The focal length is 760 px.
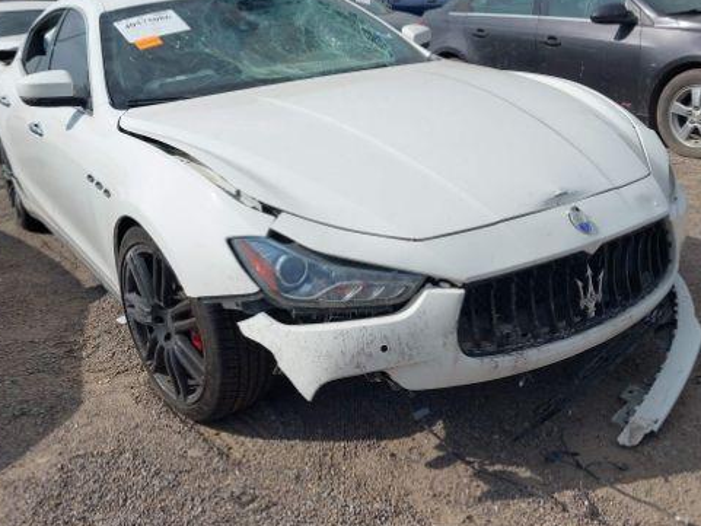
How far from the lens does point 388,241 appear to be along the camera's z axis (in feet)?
7.46

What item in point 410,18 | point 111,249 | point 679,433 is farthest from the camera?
point 410,18

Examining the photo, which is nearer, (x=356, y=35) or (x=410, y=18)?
(x=356, y=35)

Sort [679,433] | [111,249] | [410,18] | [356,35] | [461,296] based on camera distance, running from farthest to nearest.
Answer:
[410,18]
[356,35]
[111,249]
[679,433]
[461,296]

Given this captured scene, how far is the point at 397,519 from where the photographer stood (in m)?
2.38

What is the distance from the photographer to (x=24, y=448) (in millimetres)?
2877

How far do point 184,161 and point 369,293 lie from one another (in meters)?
0.89

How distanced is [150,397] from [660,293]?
2.01m

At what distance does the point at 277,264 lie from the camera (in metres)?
2.30

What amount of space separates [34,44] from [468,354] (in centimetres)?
369

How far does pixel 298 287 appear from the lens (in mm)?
2282

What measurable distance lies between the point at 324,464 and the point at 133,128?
1.45m

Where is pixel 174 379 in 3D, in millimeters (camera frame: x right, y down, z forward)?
(-664, 438, 2891)

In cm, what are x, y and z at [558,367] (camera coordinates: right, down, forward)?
(82, 41, 303)

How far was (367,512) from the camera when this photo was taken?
7.95 feet

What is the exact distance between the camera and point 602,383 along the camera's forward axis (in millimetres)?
2980

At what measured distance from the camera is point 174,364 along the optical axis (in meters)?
2.86

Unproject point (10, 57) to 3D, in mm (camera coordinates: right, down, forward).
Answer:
(-2553, -1545, 5689)

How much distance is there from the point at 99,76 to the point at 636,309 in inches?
93.4

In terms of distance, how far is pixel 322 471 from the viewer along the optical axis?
2625mm

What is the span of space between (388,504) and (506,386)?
2.55 feet

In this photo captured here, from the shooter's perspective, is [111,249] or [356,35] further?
[356,35]

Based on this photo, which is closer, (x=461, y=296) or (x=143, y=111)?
(x=461, y=296)
